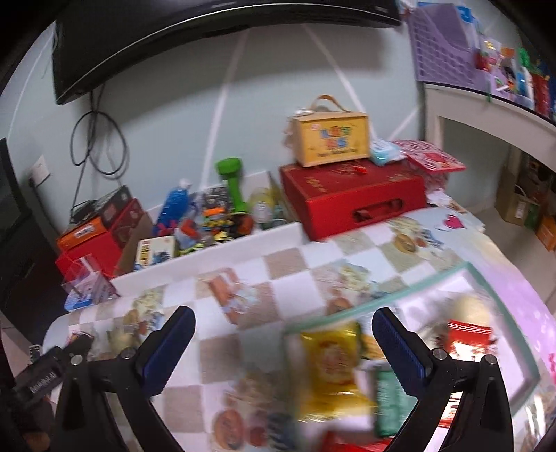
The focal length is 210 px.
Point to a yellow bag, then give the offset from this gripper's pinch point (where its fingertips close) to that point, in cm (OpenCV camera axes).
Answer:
(330, 362), offset (4.4, 7.1, 4.3)

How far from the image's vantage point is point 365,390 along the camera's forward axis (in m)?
0.162

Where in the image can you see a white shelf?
(487, 115)

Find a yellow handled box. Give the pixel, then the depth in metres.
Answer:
(330, 139), 0.490 metres

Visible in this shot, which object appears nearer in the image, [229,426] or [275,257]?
[229,426]

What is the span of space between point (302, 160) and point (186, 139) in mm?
327

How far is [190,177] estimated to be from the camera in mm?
564

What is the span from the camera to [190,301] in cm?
30.4

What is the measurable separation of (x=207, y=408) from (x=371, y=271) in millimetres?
290

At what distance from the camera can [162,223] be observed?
19.35 inches

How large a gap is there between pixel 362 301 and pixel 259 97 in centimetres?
54.1

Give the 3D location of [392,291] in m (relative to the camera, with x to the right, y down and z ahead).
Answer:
(0.157, 0.064, 0.267)

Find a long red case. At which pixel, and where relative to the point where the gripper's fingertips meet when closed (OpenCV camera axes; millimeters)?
(354,195), offset (154, -141, 293)

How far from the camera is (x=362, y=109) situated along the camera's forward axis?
53.8 centimetres

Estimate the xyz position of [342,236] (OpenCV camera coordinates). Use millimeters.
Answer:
(108, -16, 367)

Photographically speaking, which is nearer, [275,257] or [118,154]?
[275,257]

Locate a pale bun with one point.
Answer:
(469,308)

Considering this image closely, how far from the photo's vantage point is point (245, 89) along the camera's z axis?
1.482 feet

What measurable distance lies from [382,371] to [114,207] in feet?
2.146

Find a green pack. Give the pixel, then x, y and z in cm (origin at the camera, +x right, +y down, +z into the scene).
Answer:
(393, 400), at (10.3, 14.2, 13.8)

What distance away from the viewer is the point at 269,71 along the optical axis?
43.1 centimetres

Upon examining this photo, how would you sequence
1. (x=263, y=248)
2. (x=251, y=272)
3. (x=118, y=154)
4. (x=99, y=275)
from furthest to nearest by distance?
1. (x=118, y=154)
2. (x=99, y=275)
3. (x=263, y=248)
4. (x=251, y=272)

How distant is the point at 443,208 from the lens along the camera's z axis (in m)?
0.380
